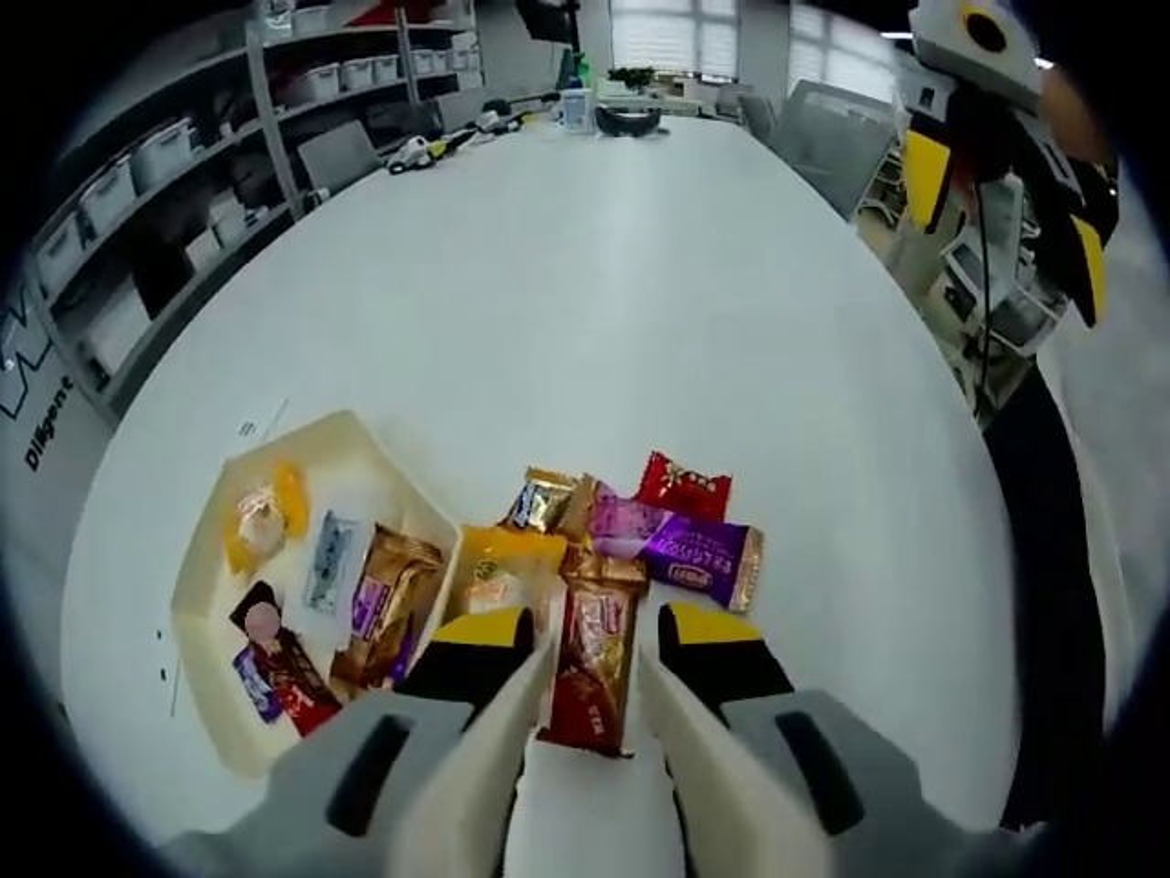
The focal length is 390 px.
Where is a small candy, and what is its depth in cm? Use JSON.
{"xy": [677, 489], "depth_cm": 17.5}
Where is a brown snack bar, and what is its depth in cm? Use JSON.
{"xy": [591, 685], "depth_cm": 12.5}
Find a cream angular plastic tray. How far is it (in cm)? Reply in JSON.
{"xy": [339, 456], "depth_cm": 19.3}
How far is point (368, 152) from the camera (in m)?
1.564
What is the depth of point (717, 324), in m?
0.261
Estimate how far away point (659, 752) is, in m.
0.114
